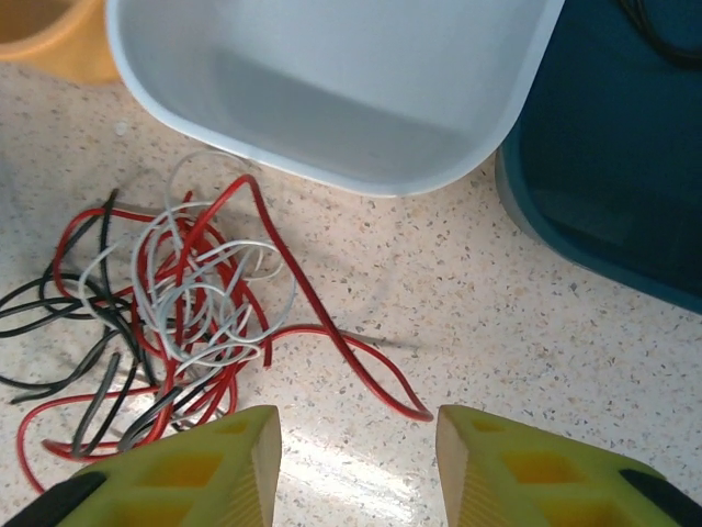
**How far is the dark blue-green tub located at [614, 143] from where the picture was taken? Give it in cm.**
20.7 centimetres

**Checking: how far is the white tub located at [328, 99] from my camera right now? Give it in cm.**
21.7 centimetres

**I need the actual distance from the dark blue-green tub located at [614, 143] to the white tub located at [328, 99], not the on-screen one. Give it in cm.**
14.2 centimetres

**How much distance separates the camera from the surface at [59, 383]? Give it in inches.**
9.3 inches

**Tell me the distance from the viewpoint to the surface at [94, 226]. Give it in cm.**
23.6 centimetres

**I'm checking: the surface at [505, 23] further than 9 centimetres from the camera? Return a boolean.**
true

